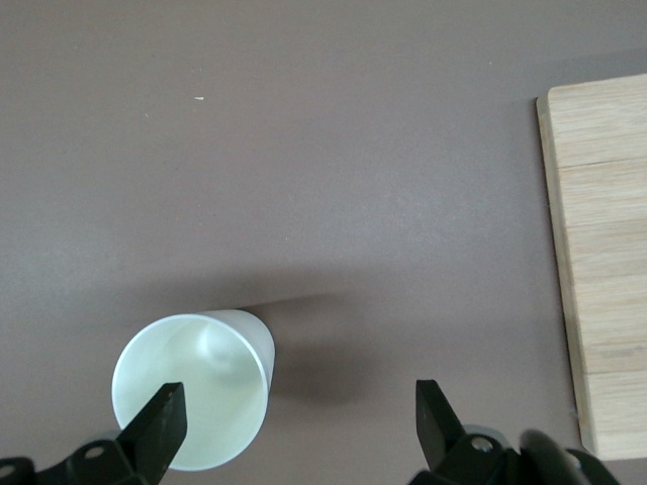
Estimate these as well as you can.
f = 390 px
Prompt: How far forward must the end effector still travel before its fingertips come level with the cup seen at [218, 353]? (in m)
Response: approx. 0.100 m

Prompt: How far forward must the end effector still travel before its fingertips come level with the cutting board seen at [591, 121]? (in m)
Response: approx. 0.097 m

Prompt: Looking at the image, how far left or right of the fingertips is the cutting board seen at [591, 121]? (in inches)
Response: 7.1 in to the right

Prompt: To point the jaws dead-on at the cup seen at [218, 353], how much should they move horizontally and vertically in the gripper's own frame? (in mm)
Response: 61 mm to the left, then 26 mm down

